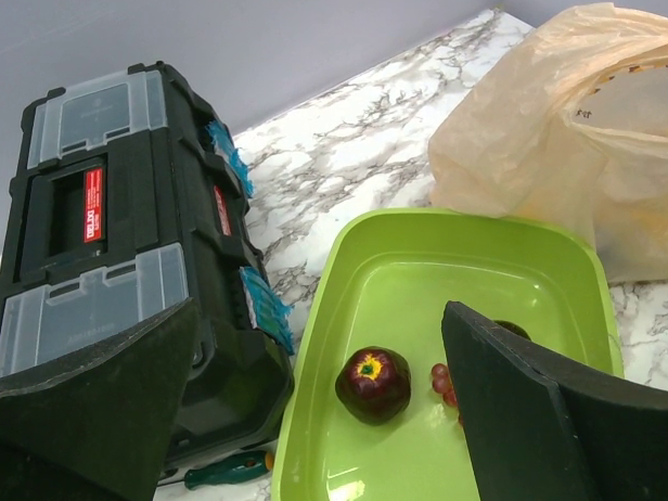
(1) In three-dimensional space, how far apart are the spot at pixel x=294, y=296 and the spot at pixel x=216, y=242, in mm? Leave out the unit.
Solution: 187
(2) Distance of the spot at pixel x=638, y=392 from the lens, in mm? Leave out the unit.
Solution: 72
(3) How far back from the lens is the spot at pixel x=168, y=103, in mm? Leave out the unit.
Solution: 447
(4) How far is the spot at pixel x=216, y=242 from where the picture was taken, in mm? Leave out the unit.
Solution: 365
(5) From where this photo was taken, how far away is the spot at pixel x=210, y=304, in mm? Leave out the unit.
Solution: 319
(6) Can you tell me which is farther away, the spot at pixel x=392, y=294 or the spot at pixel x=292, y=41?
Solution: spot at pixel x=292, y=41
